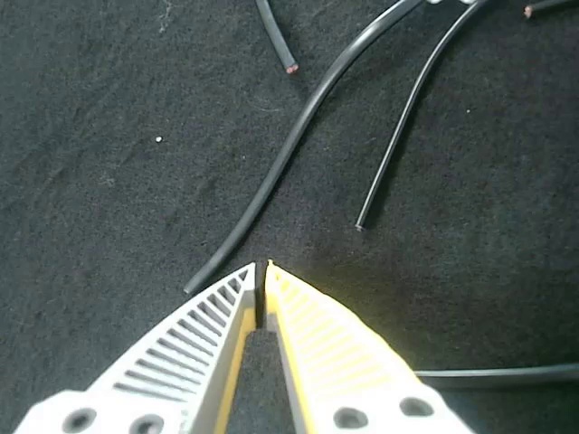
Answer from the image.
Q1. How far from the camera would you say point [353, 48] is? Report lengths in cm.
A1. roughly 13.3 cm

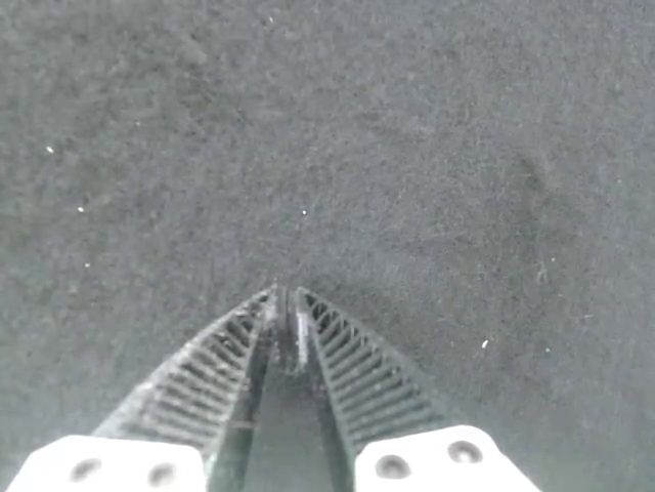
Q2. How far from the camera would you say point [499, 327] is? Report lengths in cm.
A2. roughly 14.7 cm

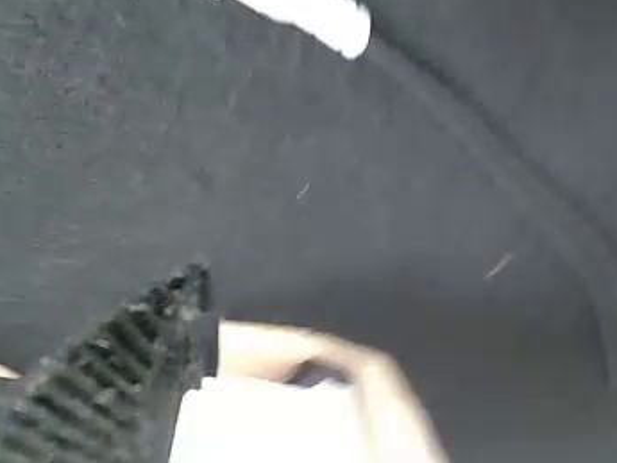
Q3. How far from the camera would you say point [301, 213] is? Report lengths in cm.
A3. roughly 20.3 cm

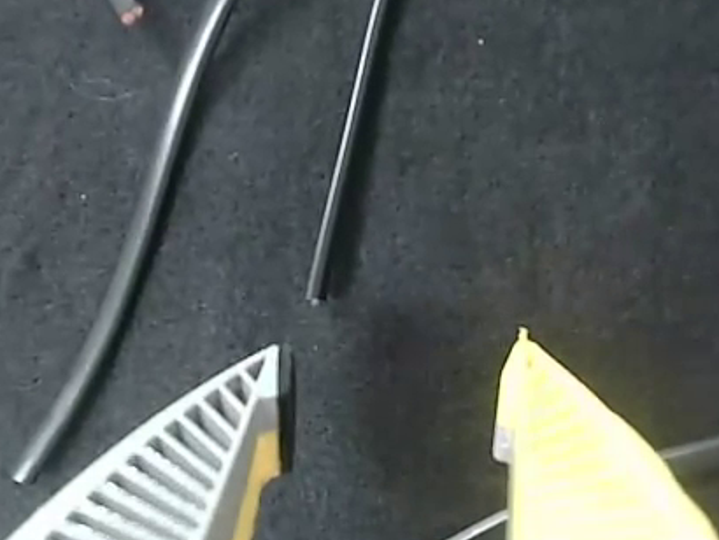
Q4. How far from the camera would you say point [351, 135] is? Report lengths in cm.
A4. roughly 13.1 cm

